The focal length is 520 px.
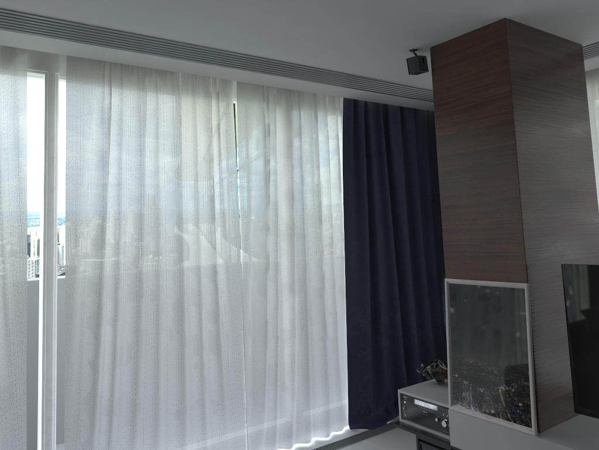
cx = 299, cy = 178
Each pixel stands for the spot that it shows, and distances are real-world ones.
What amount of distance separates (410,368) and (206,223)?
86.7 inches

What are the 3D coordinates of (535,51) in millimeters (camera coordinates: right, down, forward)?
(1277, -686, 2796)

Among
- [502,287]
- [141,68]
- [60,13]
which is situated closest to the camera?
[60,13]

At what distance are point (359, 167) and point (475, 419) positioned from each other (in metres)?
2.07

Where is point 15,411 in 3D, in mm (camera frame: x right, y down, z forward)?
(-1492, 1221, 2715)

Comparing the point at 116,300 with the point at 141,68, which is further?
the point at 141,68

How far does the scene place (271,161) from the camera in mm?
3765

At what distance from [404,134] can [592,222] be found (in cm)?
191

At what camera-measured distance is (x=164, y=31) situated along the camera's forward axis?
2.66m

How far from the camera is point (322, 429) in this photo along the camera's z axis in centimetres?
375

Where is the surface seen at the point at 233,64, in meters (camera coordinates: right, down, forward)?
(-0.41, -0.71, 3.22)

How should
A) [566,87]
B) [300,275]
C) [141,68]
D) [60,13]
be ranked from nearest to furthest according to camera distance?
[60,13], [566,87], [141,68], [300,275]

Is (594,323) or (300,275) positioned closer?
(594,323)

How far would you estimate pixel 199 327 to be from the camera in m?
3.28

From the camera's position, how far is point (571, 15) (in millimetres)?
2671

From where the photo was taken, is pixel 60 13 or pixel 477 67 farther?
pixel 477 67

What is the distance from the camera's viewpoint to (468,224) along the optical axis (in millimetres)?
2813

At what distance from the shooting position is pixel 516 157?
8.50ft

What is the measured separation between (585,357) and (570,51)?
170 centimetres

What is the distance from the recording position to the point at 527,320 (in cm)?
249

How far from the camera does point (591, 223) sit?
2953mm

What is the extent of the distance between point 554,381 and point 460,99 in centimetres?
152

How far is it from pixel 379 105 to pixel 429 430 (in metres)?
2.50
